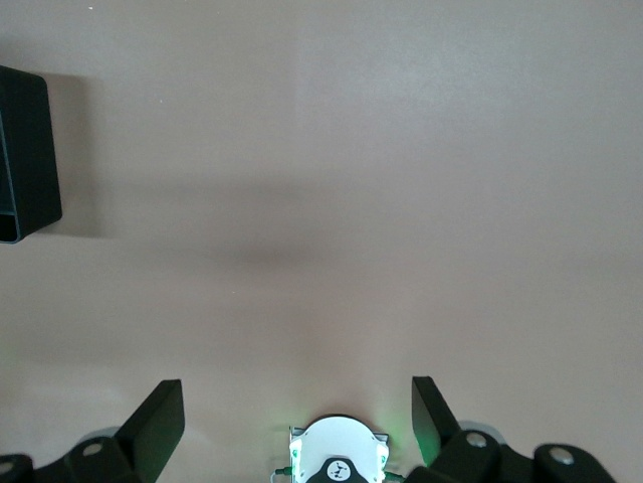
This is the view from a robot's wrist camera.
In camera coordinates, point (254, 55) has a depth of 0.55m.
The distance between the camera and point (359, 62) comes out to 0.55m.
Comparing point (512, 358) and point (544, 186), the smaller distance from the camera belongs to point (544, 186).
